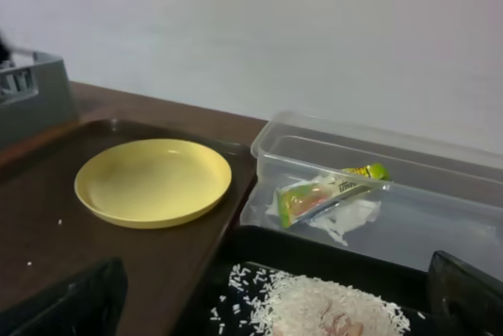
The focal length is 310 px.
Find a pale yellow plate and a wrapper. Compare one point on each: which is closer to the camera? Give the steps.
Pale yellow plate: at (153, 181), depth ≈ 40.0 cm
Wrapper: at (325, 196), depth ≈ 34.4 cm
Depths: 34.4 < 40.0
Closer: wrapper
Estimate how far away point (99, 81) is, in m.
0.682
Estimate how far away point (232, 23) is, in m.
0.552
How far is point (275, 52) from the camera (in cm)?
55.7
